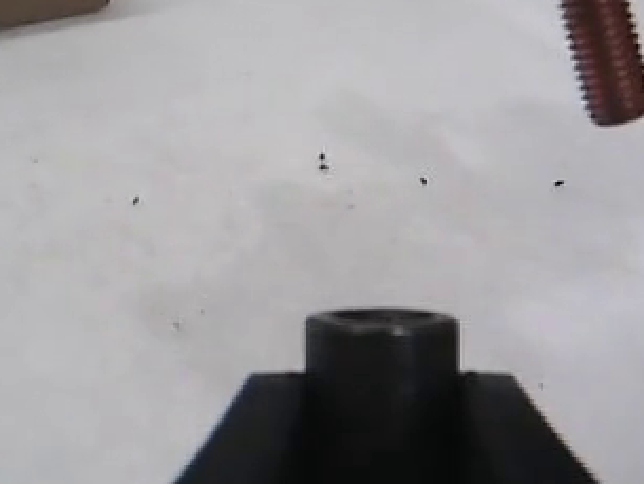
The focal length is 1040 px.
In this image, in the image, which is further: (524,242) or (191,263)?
(524,242)

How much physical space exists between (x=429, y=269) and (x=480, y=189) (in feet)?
0.20

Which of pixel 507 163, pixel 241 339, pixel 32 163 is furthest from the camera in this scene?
pixel 507 163

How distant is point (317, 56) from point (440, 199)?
0.363 feet

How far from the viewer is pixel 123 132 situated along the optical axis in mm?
407

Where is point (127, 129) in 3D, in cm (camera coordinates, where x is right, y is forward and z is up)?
(-7.6, 40.8, 4.4)

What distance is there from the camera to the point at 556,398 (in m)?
0.34

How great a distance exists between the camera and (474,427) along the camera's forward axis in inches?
4.03

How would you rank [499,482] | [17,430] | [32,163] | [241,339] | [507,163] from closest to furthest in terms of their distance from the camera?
[499,482] < [17,430] < [241,339] < [32,163] < [507,163]

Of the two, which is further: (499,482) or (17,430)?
(17,430)

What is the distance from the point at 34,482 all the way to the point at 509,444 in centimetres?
21.6

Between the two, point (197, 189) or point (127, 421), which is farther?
point (197, 189)

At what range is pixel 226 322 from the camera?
34.0cm

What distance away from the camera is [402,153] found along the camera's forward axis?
435mm

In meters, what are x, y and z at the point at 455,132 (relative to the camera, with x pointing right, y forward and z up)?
(0.059, 0.457, 0.049)

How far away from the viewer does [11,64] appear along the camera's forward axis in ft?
1.40

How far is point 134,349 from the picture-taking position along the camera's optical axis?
32.5 cm

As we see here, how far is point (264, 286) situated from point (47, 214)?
78mm

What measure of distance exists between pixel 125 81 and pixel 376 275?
0.469 ft

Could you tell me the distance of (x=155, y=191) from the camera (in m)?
0.38

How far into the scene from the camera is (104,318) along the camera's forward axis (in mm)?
331

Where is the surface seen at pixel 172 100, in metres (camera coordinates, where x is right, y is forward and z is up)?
(-0.062, 0.431, 0.059)
